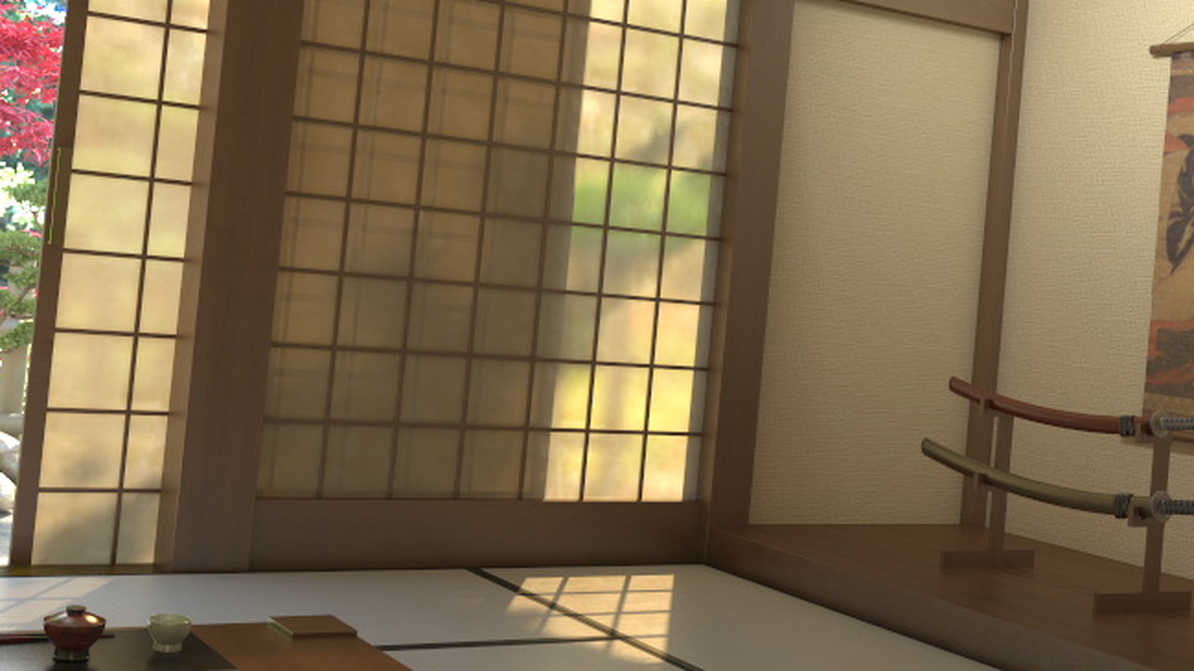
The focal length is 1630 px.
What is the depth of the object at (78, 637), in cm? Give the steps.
Edges: (43, 625), (105, 625)
Physical size ~ 10.3 cm
Apparent size = 105 - 43 = 62 px
Depth = focal length * physical size / apparent size = 1630 * 10.3 / 62 = 270.8 cm
